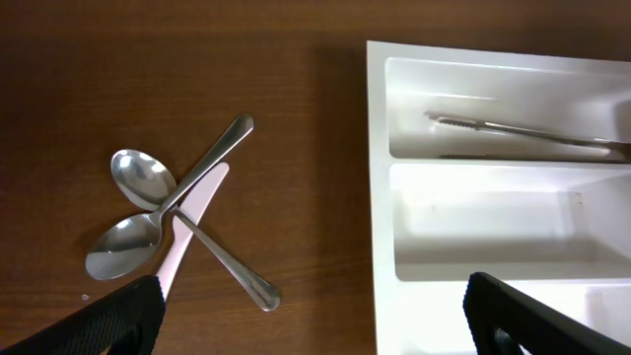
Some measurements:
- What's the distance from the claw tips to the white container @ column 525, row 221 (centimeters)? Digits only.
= 31.6
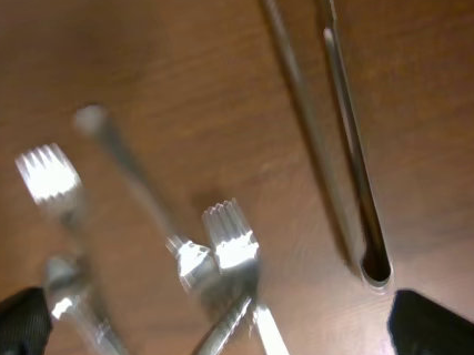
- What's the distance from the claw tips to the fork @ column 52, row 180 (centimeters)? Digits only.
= 19.7
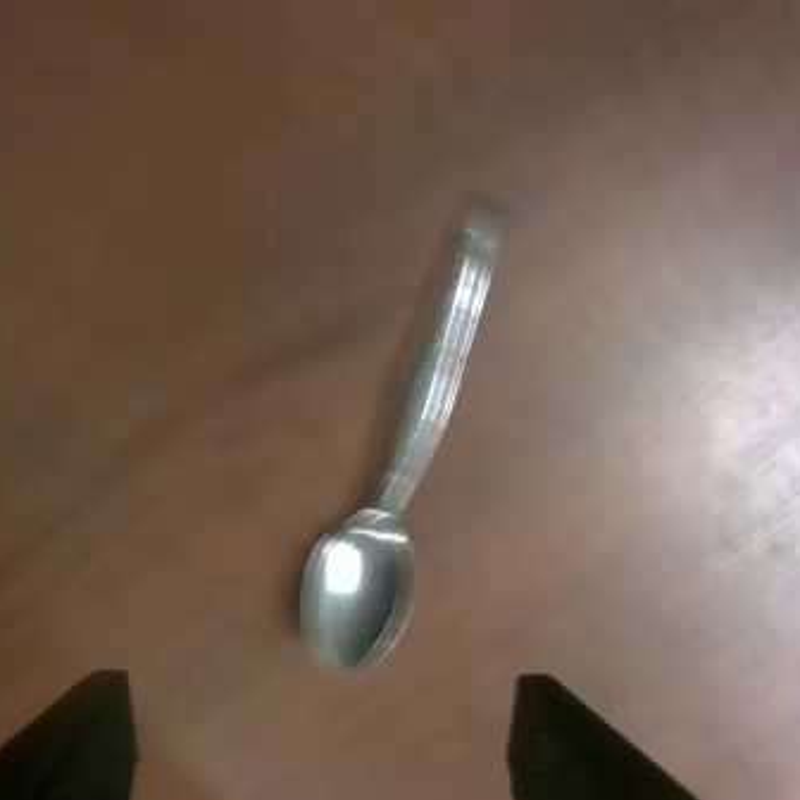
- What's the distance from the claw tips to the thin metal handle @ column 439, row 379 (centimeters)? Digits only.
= 13.2
